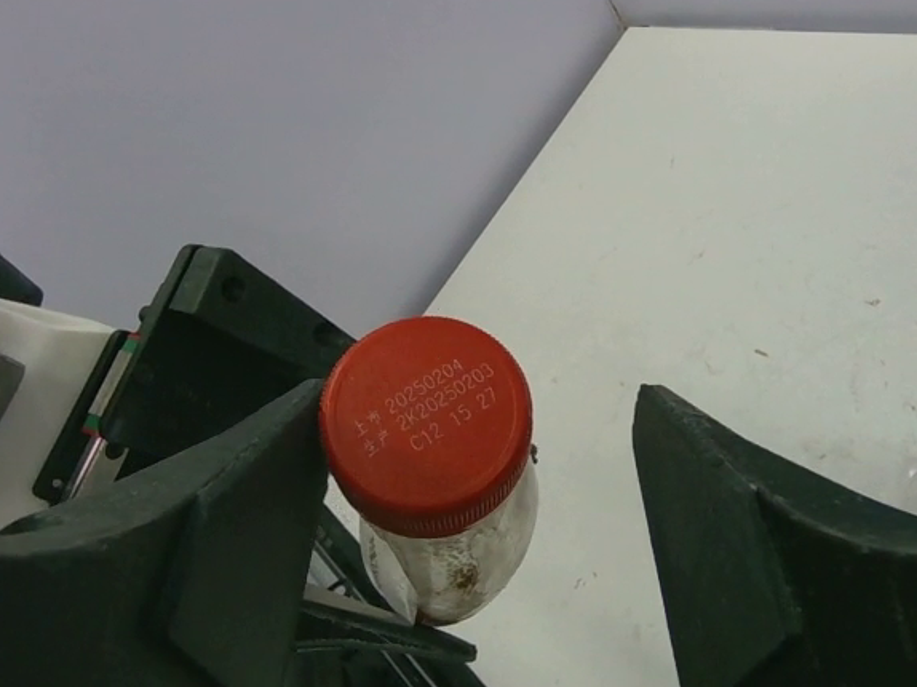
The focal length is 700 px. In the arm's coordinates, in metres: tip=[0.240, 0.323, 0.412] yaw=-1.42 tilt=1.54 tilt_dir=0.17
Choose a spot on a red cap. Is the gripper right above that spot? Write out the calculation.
Red cap: pixel (424, 411)
Going straight down, the gripper lands at: (856, 679)
Offset right in the image ≈ 0.003 m
Offset up in the image ≈ -0.016 m (measured parallel to the ground, though from here the point appears above the landing spot)
Image right, in the arm's axes = (cos(yaw), sin(yaw)) = (cos(-1.42), sin(-1.42)) = (0.150, -0.989)
Image up, in the arm's axes = (-sin(yaw), cos(yaw)) = (0.989, 0.150)
Move = offset right · image right + offset up · image up = 0.003 · (0.150, -0.989) + (-0.016) · (0.989, 0.150) = (-0.015, -0.005) m
Target = tip + move = (0.240, 0.323) + (-0.015, -0.005) = (0.225, 0.318) m
Distance to move = √((-0.015)² + (-0.005)²) = 0.016 m
Lined up (within 0.02 m)? 0.016 < 0.02, so yes
